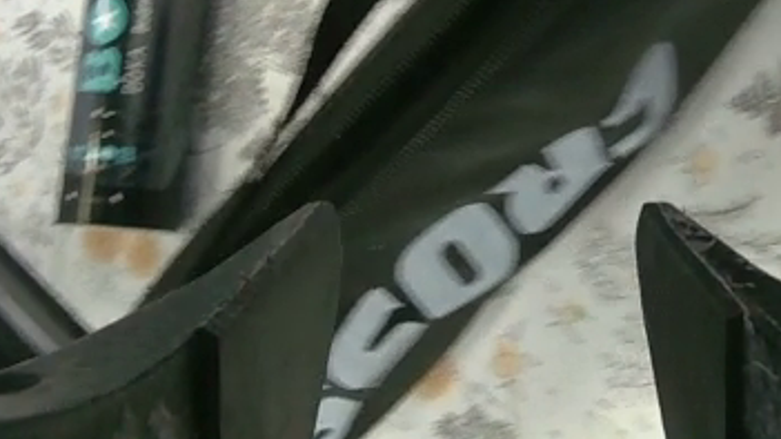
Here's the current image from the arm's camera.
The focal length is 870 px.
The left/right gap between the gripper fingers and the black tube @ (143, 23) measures 7.7 in left.
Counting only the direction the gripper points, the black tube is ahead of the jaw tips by 10.9 in.
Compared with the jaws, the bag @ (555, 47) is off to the right.
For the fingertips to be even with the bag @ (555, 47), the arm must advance 3.4 in.
